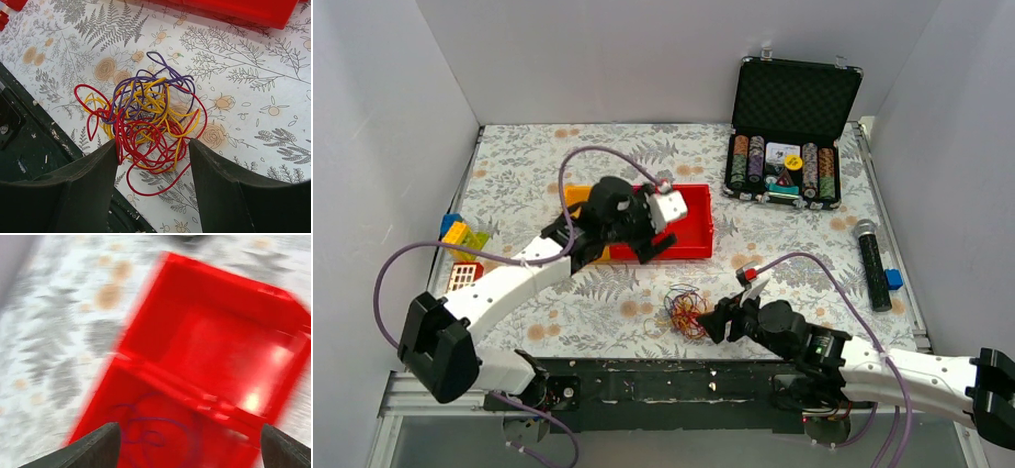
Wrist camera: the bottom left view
How far forward of the tool tip is the red tray seen at (214, 348), along the tool axis? Reply in plain English. -> It's 185 mm.
Left or right: which way must the jaws travel to line up with the red tray seen at (214, 348)? Reply in plain English. -> Right, as far as I can tell.
